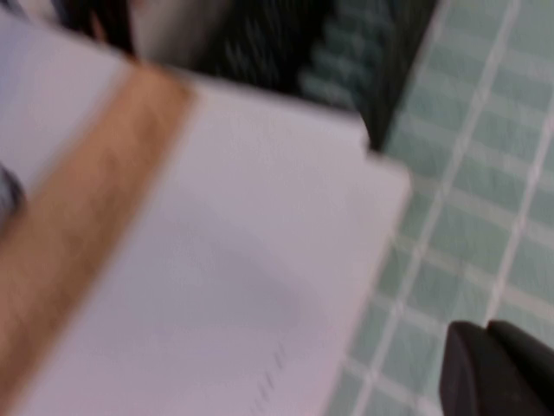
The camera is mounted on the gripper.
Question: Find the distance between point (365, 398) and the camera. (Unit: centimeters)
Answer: 29.1 cm

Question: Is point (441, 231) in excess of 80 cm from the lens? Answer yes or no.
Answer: no

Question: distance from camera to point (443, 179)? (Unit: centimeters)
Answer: 35.1 cm

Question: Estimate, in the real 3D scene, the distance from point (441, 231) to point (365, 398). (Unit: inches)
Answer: 4.5 in

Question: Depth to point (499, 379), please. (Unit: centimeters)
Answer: 8.7 cm

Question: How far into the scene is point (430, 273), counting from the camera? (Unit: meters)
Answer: 0.322 m

